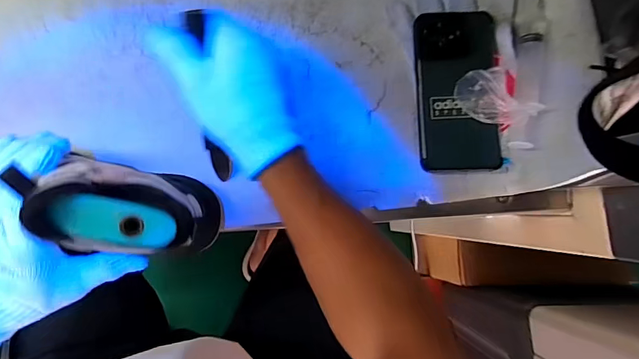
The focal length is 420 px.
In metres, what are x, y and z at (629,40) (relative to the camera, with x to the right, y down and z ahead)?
(0.199, -0.092, 0.299)

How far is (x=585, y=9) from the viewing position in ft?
1.426

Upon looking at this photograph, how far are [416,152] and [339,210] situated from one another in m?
0.140

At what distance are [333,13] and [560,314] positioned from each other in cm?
52.9

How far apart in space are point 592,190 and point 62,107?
1.792 feet

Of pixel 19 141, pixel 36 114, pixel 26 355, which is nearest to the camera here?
pixel 19 141

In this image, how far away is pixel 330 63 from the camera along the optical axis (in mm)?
450

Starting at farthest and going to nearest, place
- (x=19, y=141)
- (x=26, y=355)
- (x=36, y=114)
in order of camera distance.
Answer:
1. (x=26, y=355)
2. (x=36, y=114)
3. (x=19, y=141)

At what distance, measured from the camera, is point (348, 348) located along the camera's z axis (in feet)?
1.295

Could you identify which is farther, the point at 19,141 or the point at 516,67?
the point at 516,67

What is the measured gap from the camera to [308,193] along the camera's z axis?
34.2 cm

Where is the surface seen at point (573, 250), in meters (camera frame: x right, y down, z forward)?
(0.270, 0.075, 0.495)

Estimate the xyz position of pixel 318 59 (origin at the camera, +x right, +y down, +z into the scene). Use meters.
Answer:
(-0.002, -0.130, 0.449)

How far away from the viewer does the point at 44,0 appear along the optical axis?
404 mm

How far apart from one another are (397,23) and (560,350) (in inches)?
20.13

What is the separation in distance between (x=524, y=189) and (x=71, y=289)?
17.34 inches

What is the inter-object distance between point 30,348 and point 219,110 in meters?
0.425

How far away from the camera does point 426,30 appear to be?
1.475 ft

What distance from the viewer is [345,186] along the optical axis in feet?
1.468

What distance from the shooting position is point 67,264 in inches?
13.04

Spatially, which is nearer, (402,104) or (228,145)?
(228,145)

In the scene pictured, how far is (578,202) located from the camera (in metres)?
0.476

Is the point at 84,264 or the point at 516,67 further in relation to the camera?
the point at 516,67
